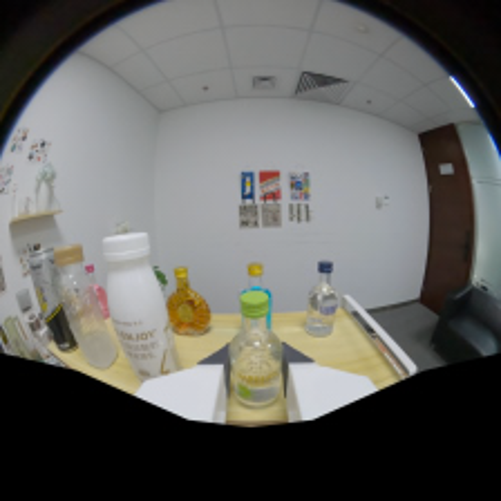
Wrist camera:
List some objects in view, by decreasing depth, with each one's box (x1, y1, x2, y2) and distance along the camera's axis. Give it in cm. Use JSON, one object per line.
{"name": "pink bottle", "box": [85, 264, 110, 320], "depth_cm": 25.6}
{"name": "amber liquor bottle", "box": [168, 266, 210, 335], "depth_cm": 24.0}
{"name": "clear bottle blue cap", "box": [318, 262, 333, 273], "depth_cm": 22.3}
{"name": "white plastic bottle", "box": [103, 233, 179, 380], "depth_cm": 12.0}

